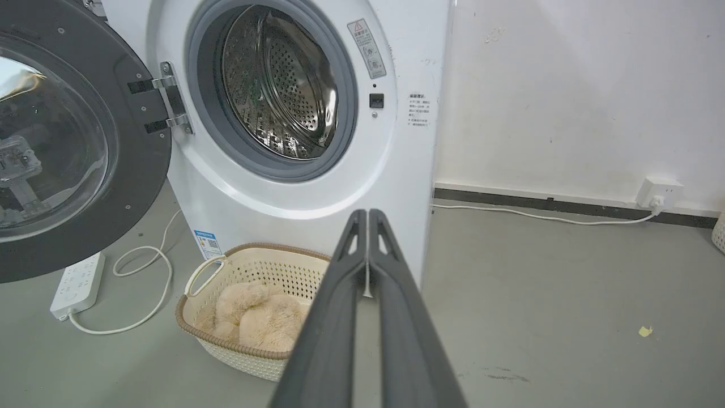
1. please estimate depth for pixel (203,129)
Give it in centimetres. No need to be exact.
approx. 57 cm
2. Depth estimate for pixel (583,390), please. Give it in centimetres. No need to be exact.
approx. 49 cm
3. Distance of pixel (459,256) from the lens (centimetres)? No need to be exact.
approx. 82 cm
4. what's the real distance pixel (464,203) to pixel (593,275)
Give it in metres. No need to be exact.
approx. 0.45 m
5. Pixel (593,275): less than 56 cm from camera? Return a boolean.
false
